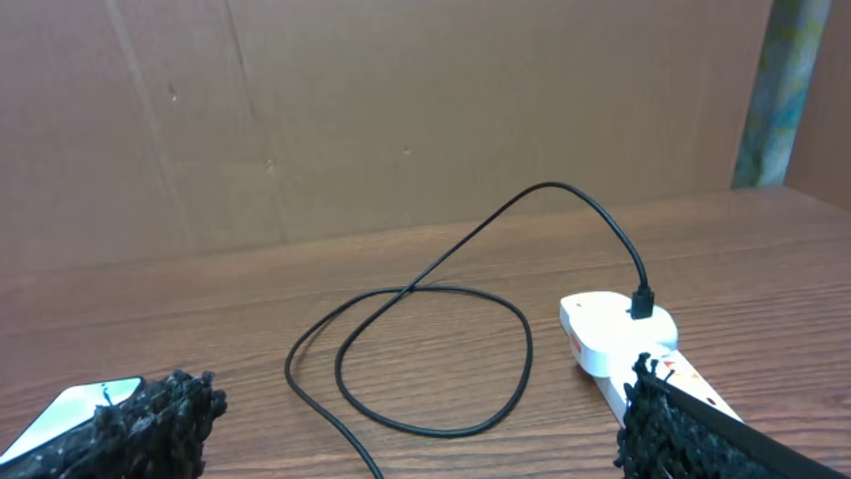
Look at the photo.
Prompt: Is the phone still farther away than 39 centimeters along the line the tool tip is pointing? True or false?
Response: false

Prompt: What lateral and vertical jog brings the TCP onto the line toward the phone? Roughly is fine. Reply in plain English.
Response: Jog 30 centimeters left and 21 centimeters down.

